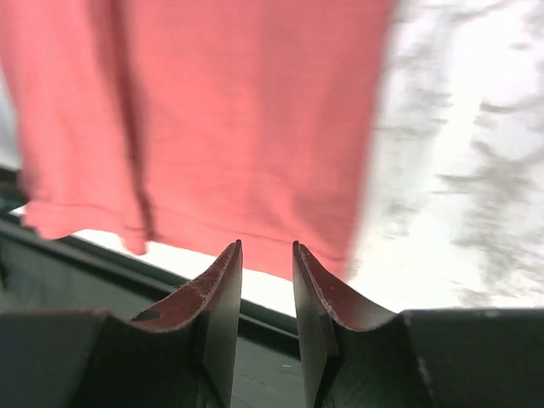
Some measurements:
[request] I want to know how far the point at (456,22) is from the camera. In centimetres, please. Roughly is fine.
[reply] Estimated at 13 cm.
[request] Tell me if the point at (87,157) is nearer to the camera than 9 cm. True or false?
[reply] False.
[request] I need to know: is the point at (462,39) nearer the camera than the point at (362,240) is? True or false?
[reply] True.
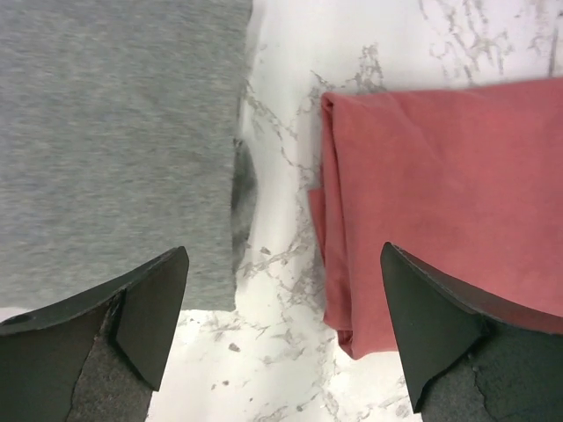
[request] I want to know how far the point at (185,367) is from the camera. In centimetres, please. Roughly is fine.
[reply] Estimated at 30 cm.
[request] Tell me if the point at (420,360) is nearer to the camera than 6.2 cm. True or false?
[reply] False.
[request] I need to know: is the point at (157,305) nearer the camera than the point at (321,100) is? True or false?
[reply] True.
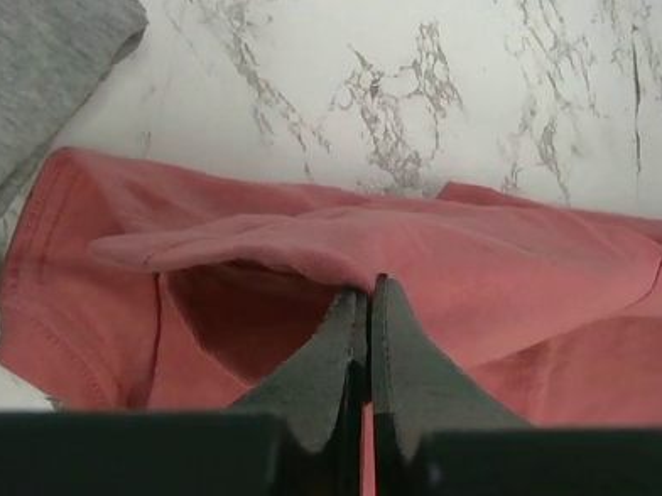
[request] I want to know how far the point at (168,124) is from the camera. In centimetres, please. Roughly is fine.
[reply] Estimated at 28 cm.
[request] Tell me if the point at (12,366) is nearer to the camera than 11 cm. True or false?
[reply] False.
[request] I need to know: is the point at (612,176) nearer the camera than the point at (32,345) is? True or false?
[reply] False.
